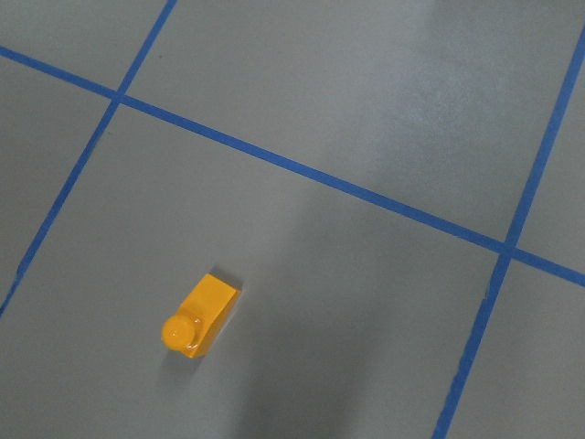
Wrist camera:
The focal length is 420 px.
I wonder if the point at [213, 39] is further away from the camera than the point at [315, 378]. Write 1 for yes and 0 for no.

1

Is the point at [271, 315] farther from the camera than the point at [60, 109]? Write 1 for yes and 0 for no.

0

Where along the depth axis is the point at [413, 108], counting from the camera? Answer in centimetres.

about 39.9 cm

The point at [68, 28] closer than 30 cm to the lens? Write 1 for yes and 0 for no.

0

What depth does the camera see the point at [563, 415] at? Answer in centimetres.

about 33.4 cm

